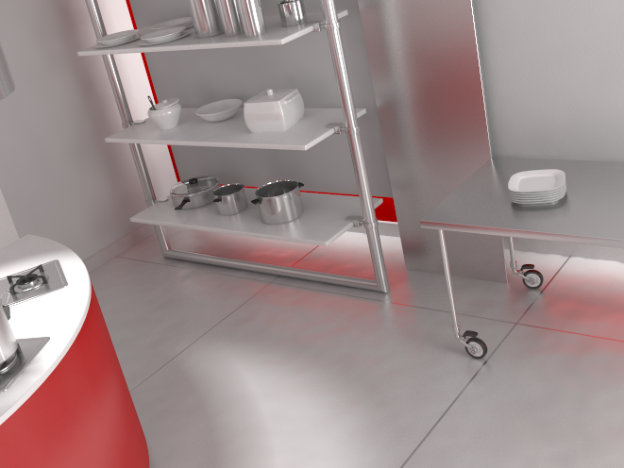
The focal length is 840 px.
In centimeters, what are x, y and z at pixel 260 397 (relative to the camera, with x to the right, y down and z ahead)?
(-23, 73, 377)

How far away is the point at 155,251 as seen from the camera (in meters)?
5.57

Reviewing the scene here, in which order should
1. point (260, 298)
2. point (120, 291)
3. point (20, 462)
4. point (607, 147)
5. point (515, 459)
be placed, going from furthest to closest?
point (120, 291)
point (260, 298)
point (607, 147)
point (515, 459)
point (20, 462)

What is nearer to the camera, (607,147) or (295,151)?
(607,147)

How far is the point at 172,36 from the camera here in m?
4.30

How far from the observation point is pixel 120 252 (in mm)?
5651

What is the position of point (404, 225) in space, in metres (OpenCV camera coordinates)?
(0.49, -0.05, 4.46)

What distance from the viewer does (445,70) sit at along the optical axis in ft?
12.8

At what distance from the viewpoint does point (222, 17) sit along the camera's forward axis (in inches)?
159

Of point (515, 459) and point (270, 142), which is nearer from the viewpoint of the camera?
point (515, 459)

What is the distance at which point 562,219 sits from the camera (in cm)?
322

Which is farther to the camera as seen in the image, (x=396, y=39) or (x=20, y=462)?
(x=396, y=39)

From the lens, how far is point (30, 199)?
5089 mm

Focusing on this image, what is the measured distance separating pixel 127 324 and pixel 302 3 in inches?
79.2

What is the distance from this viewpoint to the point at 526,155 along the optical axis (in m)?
3.92

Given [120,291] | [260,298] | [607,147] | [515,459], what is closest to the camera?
[515,459]

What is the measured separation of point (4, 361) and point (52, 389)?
0.56 feet

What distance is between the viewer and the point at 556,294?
4039 millimetres

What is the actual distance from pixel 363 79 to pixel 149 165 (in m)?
2.09

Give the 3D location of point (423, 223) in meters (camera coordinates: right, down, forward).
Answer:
(0.46, -0.05, 3.48)

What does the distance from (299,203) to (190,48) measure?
3.27ft

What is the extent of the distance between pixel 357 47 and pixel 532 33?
3.09 feet

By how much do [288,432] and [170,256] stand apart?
84.5 inches
